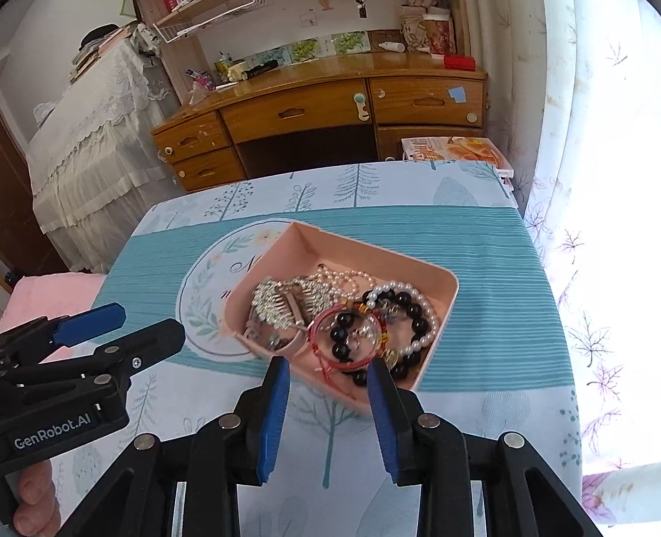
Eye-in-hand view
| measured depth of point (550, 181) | 45.5 centimetres |
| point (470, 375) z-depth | 20.5 centimetres |
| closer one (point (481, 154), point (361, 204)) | point (361, 204) |
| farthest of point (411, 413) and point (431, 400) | point (431, 400) |
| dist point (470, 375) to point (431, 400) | 4.0 centimetres |
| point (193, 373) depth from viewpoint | 25.9 centimetres |
